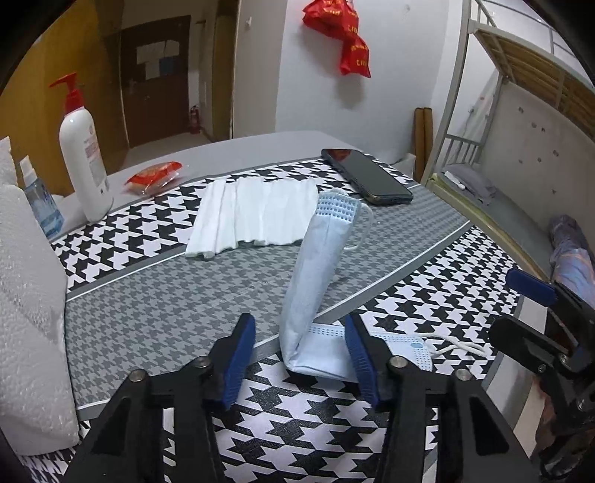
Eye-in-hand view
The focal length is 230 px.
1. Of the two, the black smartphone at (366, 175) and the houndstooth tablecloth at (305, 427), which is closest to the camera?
The houndstooth tablecloth
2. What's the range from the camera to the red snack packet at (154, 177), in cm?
Roughly 23.1 cm
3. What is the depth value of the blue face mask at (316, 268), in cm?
Roughly 10.5 cm
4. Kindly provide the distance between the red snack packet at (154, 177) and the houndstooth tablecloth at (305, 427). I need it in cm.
Roughly 29.7 cm
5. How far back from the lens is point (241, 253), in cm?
Roughly 18.5 cm
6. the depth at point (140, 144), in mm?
Roughly 2559 mm
